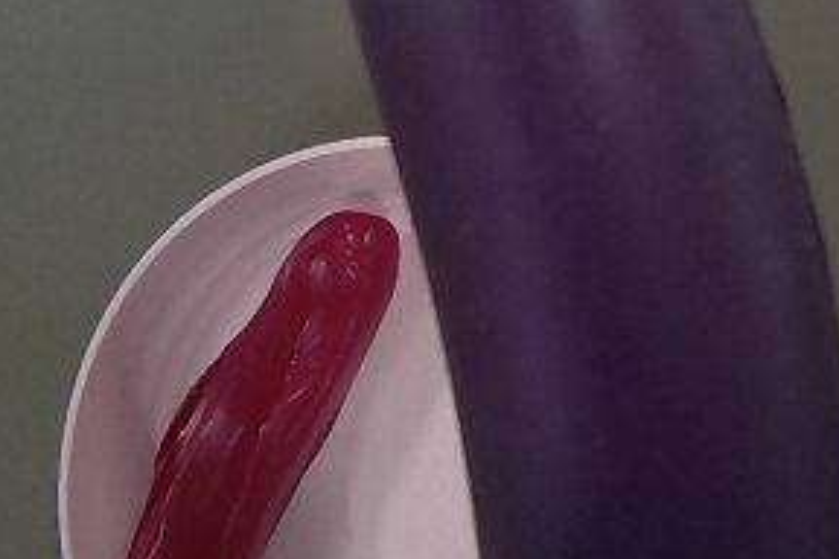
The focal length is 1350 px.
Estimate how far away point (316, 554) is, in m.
0.392
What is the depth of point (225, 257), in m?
0.391
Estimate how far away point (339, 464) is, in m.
0.391
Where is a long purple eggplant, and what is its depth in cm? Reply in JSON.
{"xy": [581, 100], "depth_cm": 9.6}
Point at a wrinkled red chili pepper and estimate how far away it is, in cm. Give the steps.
Position in the image: (246, 435)
Edges: (159, 453), (285, 507)
Size in the image = sqrt((285 - 159)^2 + (507 - 453)^2) = 137 px
Real size: about 3.7 cm
Depth = focal length * real size / size in the image = 1350 * 3.7 / 137 = 36.5 cm
